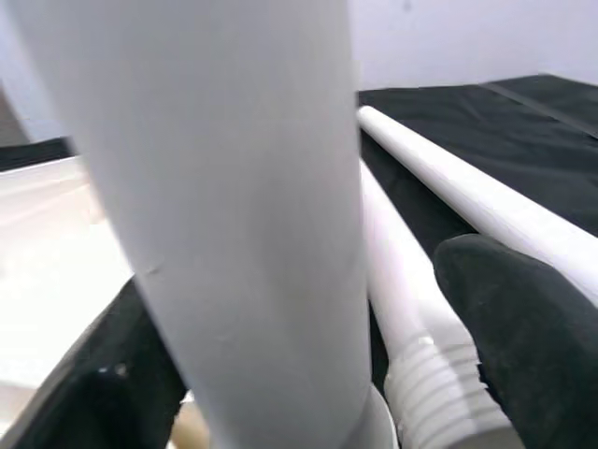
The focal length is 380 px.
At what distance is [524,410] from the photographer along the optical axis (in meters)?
0.063

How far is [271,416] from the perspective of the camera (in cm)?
6.7

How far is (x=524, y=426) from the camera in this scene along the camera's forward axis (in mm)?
63

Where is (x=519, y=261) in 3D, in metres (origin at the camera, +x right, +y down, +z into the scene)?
(0.042, 0.008, 0.072)

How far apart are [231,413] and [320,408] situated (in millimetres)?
17

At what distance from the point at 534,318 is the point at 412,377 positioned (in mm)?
50

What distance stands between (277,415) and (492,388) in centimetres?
4.2

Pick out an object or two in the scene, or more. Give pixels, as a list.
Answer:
- held leg (234,187)

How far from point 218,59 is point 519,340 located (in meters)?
0.066

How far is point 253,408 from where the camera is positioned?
66 mm

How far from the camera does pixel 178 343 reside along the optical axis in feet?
0.206

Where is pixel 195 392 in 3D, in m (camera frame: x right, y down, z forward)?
(-0.018, 0.030, 0.067)

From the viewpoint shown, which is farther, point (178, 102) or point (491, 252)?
point (491, 252)

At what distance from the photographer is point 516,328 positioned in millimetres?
65

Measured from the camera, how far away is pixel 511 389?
2.58 inches

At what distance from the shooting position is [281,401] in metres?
0.067
